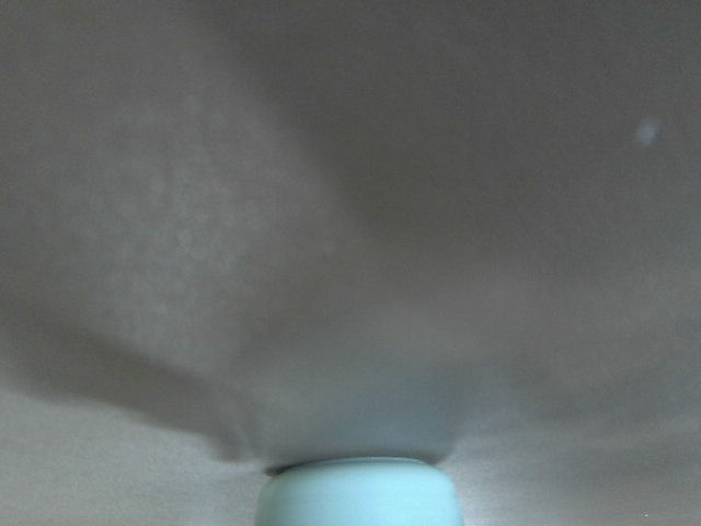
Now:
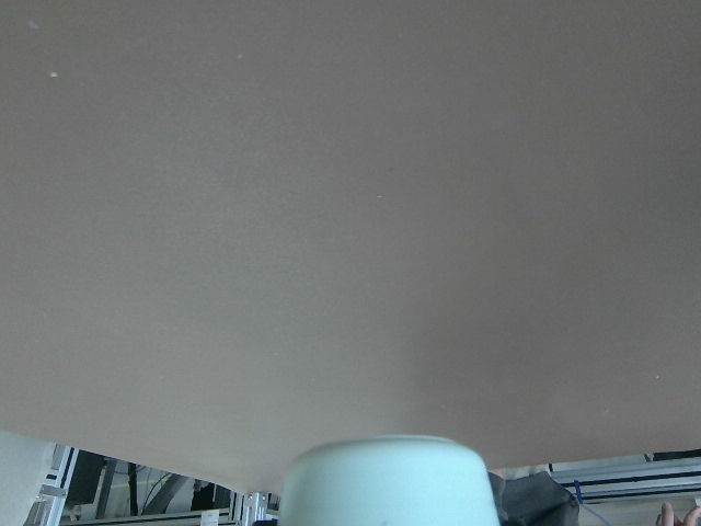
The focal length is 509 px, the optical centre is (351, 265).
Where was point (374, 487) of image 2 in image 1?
moved
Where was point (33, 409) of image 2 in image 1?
out of view
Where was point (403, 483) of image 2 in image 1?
moved
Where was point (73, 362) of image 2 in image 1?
out of view
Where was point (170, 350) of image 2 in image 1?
out of view
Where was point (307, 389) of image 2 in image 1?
out of view
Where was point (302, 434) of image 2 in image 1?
out of view
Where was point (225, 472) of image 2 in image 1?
out of view
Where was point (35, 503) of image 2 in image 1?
out of view
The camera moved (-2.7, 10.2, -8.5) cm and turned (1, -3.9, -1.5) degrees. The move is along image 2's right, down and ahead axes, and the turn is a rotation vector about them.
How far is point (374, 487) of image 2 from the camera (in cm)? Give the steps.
Match in image 1: it moved, so can't triangulate
Depth ≈ 8.9 cm
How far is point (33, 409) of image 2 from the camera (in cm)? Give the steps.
Match in image 1: out of view, so can't triangulate
Depth ≈ 53.7 cm
